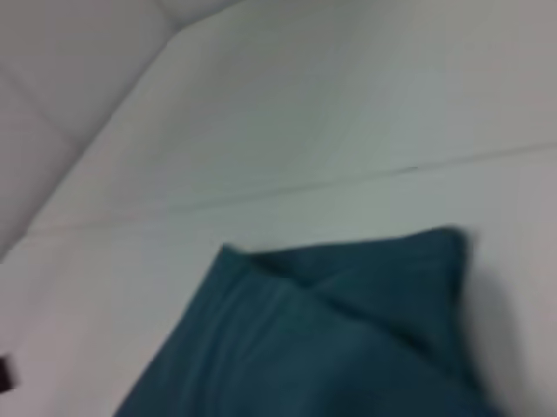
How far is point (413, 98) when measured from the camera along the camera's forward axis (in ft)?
1.674

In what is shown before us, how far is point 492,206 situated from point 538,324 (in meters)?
0.100

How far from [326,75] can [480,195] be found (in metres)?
0.321

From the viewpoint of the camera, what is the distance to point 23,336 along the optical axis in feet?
2.069

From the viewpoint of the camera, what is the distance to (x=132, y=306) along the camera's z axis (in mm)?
539

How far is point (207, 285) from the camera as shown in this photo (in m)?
0.429

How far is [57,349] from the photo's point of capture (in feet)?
1.853

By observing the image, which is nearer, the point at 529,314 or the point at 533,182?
the point at 529,314

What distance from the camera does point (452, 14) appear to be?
1.902ft

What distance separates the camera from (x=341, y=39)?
2.272 ft

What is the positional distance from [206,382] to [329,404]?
0.105m

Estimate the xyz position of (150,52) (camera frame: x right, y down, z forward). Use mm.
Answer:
(-288, -345, 1155)

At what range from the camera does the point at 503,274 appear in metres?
0.327

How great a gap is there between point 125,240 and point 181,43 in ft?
1.996

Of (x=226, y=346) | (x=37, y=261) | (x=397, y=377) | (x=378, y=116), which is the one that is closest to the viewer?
(x=397, y=377)

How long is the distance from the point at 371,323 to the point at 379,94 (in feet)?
1.012

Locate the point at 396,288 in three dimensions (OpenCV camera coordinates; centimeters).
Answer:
(6.8, 4.7, 31.9)

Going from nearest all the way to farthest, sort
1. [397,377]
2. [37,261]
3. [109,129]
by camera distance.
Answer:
[397,377] < [37,261] < [109,129]

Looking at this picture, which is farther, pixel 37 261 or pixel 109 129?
pixel 109 129

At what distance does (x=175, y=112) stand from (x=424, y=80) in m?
0.456

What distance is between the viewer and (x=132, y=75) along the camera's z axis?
43.99 inches

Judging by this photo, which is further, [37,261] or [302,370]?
[37,261]

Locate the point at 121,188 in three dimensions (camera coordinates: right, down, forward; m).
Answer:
(-0.235, -0.033, 0.766)
